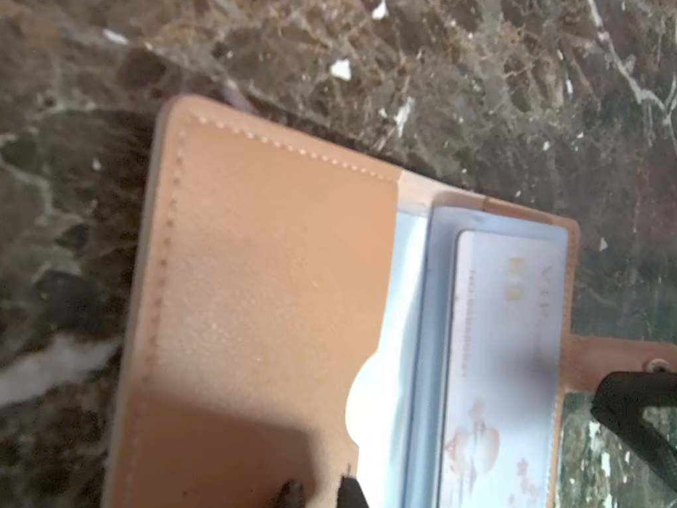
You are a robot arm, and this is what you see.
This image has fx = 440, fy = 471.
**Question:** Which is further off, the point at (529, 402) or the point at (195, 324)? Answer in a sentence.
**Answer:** The more distant is the point at (529, 402).

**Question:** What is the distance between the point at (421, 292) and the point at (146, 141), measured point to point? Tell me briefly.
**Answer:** approx 78 millimeters

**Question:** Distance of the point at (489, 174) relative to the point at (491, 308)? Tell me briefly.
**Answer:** Approximately 44 millimeters.

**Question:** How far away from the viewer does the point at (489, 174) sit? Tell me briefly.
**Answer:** 147 millimeters.

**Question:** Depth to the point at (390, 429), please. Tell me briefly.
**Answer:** 118 millimeters from the camera.

